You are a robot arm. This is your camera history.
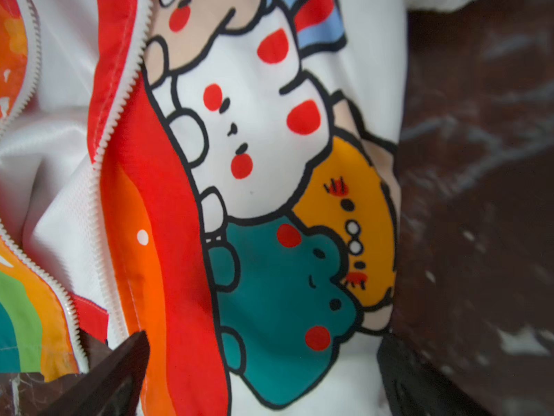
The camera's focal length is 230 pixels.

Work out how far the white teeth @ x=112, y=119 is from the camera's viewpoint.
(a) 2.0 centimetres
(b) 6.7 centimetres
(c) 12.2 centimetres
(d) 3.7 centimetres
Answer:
c
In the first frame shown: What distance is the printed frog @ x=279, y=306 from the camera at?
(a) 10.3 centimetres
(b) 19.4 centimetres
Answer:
a
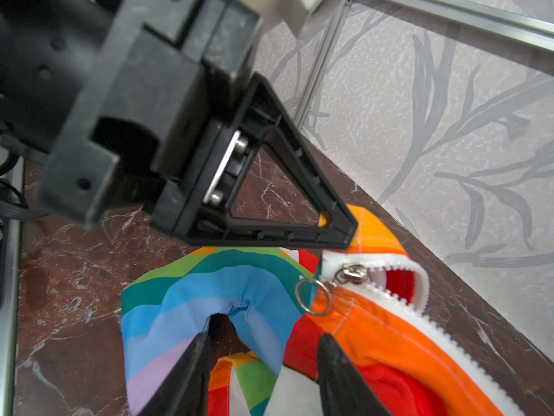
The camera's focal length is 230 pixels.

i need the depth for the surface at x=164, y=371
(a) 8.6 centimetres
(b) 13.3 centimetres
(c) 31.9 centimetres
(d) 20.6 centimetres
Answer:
d
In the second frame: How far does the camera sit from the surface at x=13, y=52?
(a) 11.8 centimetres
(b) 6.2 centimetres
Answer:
b
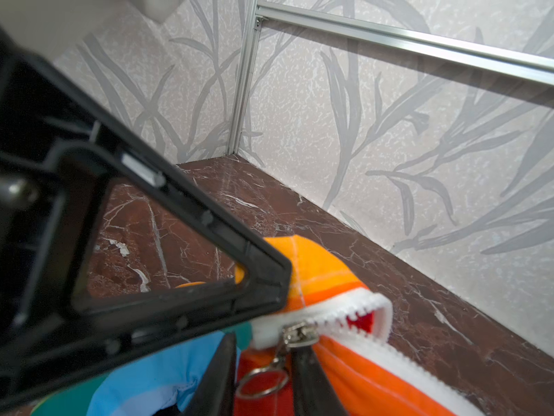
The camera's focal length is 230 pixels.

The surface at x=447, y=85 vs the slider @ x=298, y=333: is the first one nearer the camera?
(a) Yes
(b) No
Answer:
b
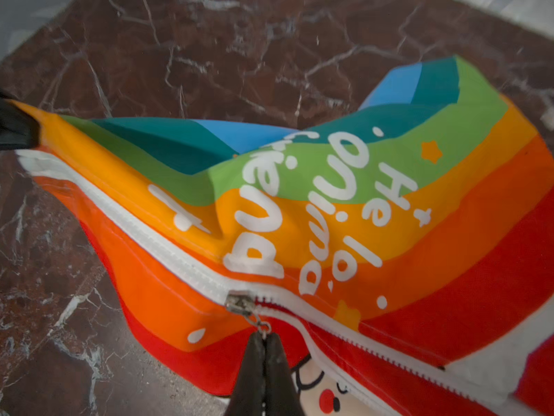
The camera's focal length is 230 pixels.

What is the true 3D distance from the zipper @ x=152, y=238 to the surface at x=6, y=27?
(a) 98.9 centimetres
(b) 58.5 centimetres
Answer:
b
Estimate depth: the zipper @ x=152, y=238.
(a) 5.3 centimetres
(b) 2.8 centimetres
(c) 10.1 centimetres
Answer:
c
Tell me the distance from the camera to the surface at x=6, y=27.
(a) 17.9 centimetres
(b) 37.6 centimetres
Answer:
b
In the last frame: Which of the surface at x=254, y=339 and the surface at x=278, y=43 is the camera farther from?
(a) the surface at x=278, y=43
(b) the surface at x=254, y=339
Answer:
a
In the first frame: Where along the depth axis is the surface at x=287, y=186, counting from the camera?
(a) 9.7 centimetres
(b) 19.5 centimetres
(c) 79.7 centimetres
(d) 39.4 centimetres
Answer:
a
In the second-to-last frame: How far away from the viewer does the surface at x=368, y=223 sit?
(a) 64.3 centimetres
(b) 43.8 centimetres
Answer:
a
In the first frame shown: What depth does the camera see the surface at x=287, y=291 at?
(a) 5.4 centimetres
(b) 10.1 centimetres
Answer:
b
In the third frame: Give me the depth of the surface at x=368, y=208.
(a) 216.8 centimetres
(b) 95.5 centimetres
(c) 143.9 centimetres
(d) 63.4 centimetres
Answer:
d
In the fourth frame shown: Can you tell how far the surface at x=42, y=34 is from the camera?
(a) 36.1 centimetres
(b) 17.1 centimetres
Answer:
a
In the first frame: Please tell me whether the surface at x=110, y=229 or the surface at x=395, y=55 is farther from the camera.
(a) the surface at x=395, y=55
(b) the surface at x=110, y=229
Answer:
b
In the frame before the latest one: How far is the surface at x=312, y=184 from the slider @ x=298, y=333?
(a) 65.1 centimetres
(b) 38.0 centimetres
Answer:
a
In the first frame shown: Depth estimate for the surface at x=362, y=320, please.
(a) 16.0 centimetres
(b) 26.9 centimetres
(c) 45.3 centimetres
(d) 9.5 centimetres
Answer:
d
